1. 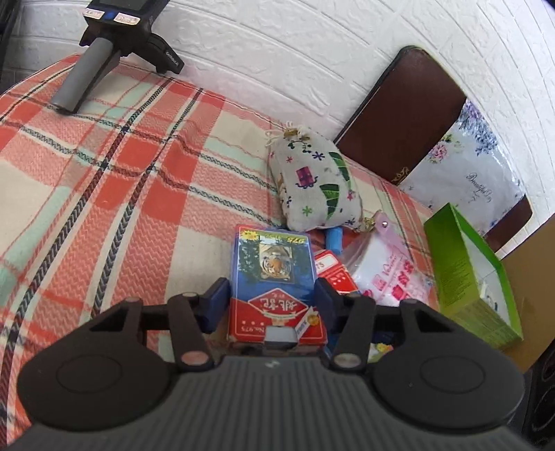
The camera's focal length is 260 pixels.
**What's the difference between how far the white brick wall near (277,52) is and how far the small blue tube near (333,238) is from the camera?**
7.8 cm

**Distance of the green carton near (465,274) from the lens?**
28.1 cm

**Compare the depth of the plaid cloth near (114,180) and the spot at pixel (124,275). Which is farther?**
the plaid cloth near (114,180)

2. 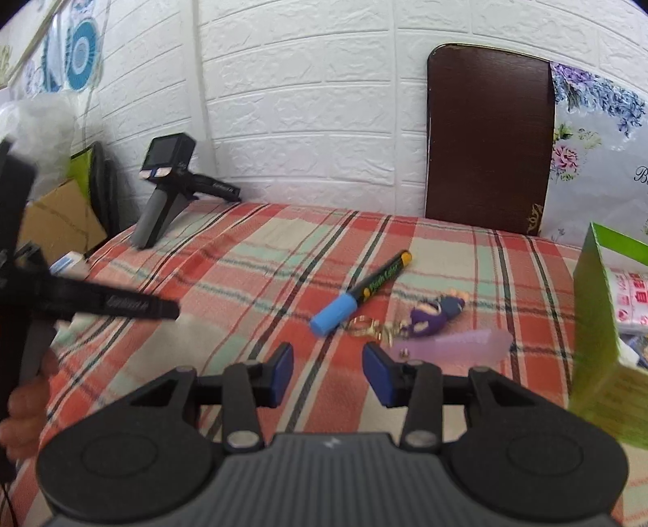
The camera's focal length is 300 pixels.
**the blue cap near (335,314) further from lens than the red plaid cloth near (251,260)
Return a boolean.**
false

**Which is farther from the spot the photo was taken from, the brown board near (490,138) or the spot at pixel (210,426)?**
the brown board near (490,138)

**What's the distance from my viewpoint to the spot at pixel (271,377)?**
9.3 cm

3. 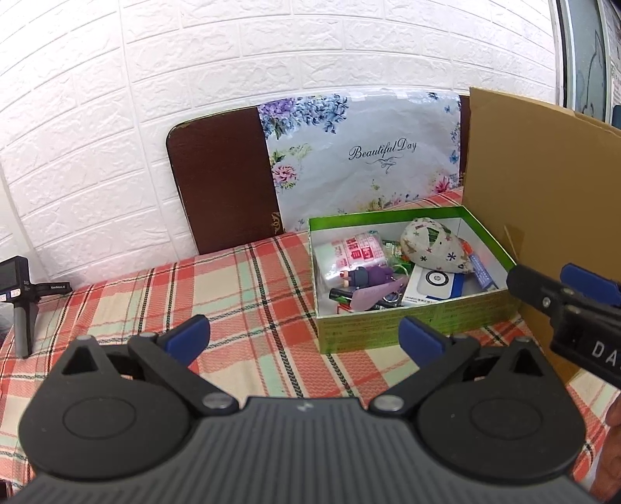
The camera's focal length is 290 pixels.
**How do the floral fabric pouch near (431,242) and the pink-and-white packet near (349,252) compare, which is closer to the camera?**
the floral fabric pouch

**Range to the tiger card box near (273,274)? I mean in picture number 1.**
15.9 cm

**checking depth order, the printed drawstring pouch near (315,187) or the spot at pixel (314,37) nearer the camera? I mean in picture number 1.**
the printed drawstring pouch near (315,187)

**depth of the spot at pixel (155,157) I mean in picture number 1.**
20.9 cm

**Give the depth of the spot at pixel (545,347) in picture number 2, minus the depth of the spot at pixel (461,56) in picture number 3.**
-31.5 cm

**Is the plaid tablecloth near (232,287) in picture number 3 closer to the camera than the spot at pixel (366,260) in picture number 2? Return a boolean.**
false

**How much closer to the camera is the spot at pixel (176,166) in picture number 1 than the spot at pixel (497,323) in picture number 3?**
10.0 cm

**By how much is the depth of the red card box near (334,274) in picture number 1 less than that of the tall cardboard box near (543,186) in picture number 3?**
4.6 cm

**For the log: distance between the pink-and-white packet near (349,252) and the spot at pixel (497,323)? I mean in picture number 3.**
23.3 cm

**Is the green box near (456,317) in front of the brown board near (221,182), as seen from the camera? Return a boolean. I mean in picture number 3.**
true

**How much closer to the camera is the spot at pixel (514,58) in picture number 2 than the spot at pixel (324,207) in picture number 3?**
32.9 cm

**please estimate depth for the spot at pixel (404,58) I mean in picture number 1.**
31.0 cm

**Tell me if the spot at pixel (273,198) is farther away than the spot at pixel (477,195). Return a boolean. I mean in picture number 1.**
false

